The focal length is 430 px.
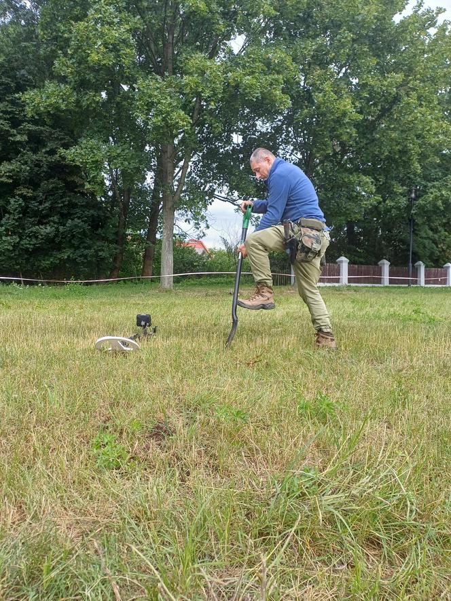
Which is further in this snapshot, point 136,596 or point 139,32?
point 139,32

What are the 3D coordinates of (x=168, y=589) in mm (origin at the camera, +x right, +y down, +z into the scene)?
(-154, 776, 1160)

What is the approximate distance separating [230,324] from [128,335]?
156 centimetres

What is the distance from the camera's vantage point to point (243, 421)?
233cm

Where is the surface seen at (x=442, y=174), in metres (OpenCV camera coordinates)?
(12.00, -6.98, 23.88)

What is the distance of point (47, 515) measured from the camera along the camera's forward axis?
4.97 ft

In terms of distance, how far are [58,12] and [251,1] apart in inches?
261

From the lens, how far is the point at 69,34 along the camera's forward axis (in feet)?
45.1

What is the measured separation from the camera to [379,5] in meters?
17.4

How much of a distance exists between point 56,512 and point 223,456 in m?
0.73

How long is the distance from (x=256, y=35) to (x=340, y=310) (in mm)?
12072

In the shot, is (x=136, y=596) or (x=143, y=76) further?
(x=143, y=76)

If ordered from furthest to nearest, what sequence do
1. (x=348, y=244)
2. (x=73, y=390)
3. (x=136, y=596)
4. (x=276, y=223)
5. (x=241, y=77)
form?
(x=348, y=244), (x=241, y=77), (x=276, y=223), (x=73, y=390), (x=136, y=596)

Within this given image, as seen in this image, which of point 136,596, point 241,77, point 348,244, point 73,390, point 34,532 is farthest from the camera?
point 348,244

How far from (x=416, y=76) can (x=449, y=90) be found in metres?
7.13

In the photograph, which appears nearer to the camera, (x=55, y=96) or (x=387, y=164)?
(x=55, y=96)

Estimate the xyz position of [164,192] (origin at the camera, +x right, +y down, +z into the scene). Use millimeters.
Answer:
(-2398, -4213, 16844)

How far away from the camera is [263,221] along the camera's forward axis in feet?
15.0

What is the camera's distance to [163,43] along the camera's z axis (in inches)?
634

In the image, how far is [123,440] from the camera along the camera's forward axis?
215cm

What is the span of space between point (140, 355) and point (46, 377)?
0.89 metres

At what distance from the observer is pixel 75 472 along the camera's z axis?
5.91 feet

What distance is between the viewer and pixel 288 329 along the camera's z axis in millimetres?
5781
